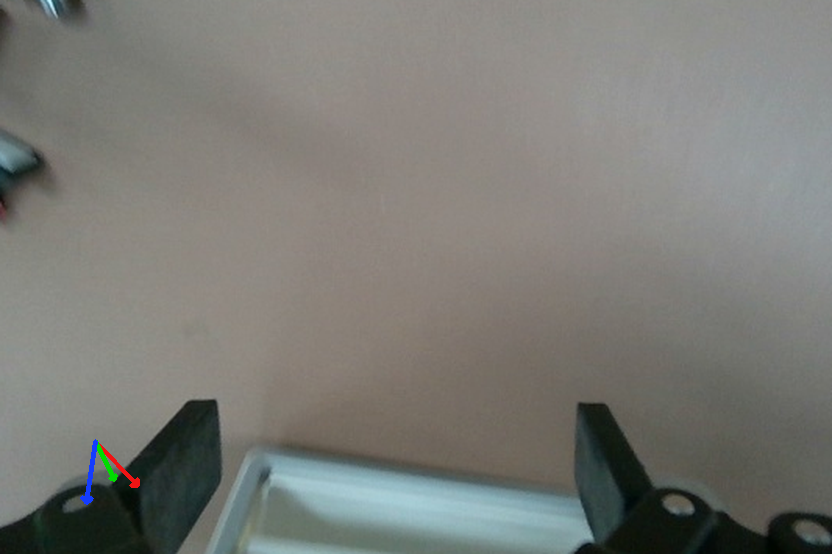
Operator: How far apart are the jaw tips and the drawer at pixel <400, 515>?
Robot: 34.1 cm.
